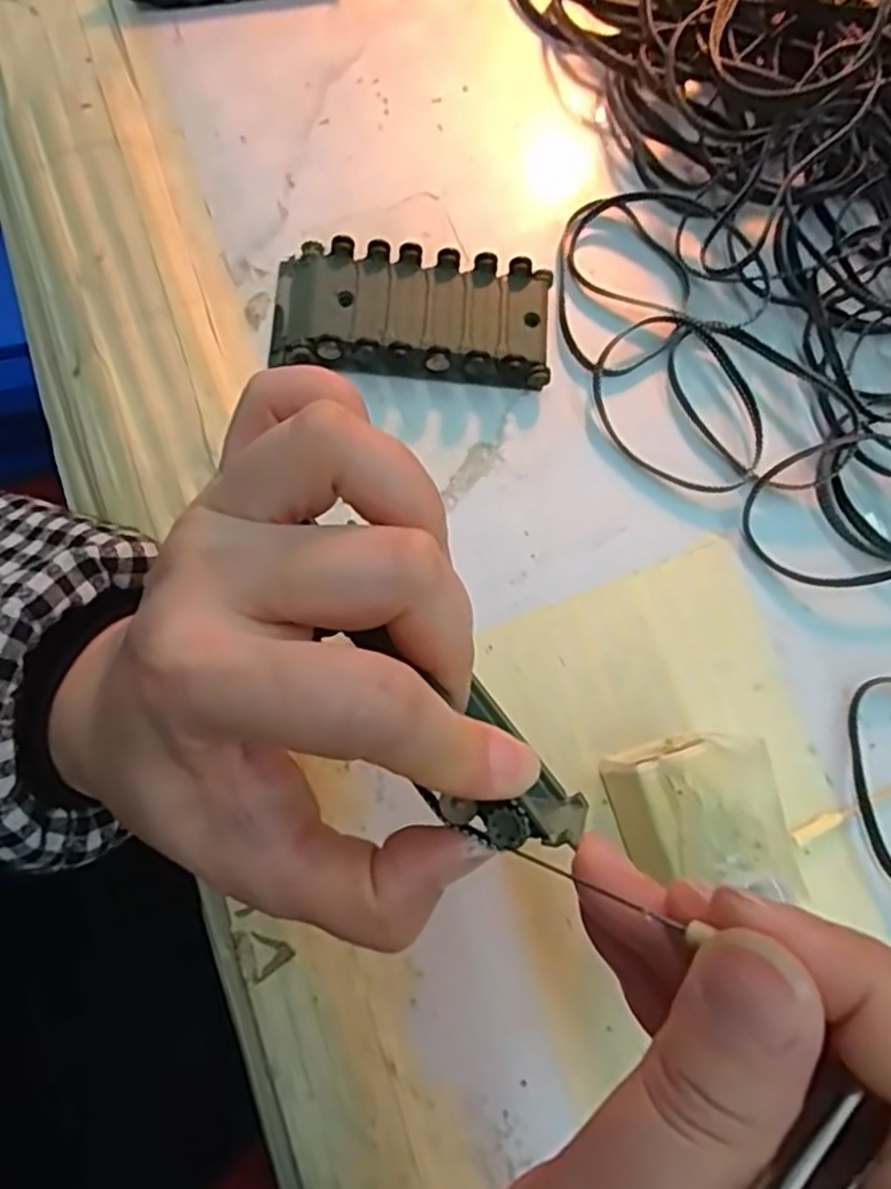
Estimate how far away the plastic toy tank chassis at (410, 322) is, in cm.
27.0
